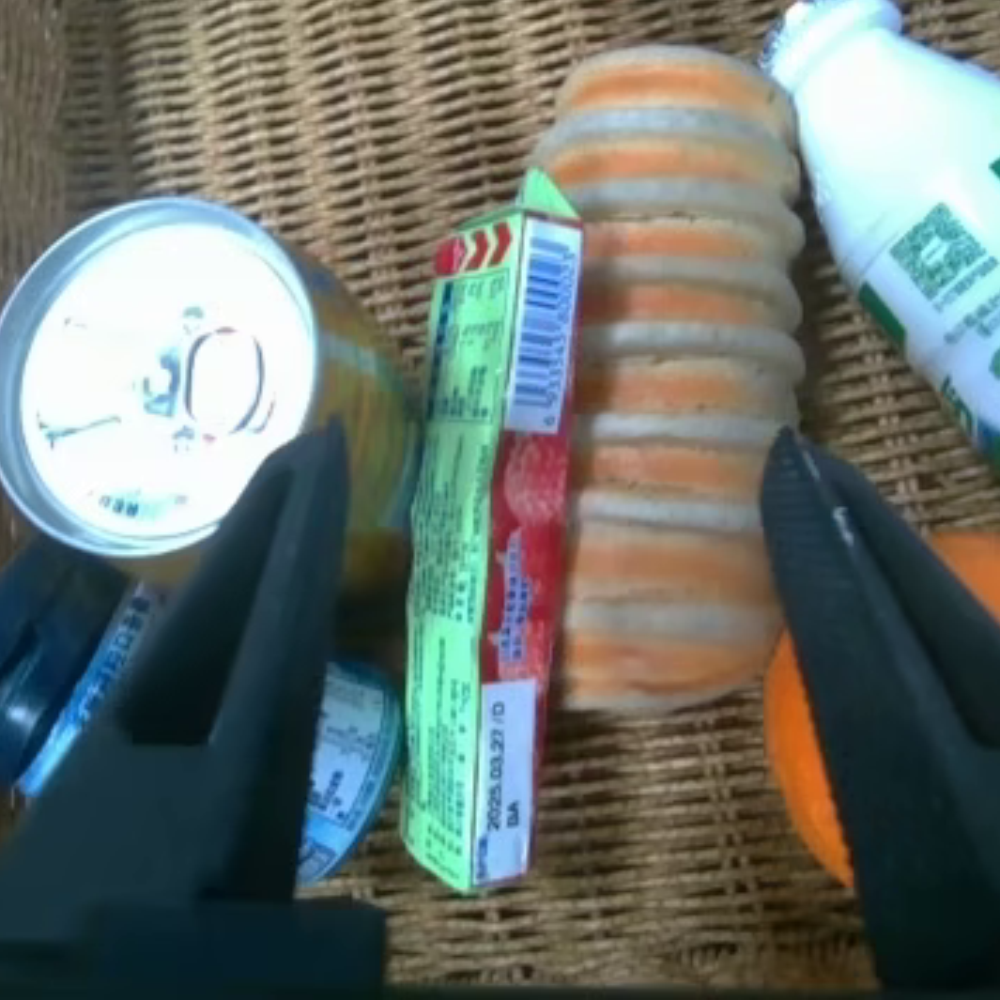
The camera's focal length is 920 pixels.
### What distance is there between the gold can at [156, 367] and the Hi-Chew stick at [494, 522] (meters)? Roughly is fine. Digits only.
0.06

